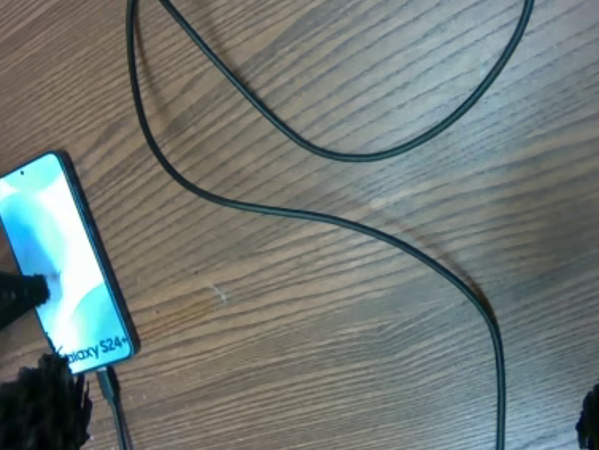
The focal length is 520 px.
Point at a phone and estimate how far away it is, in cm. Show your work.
Location: (46, 221)
Endpoints: (25, 164), (102, 366)
Apparent span = √((102 − 25)² + (366 − 164)²) = 216 px
Physical span ≈ 15.7 cm
Distance from the camera = focal length × physical span ÷ apparent span = 520 × 15.7 ÷ 216 = 37.8 cm
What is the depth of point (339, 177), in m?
0.313
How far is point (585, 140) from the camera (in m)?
0.272
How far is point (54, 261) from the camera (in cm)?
37.4
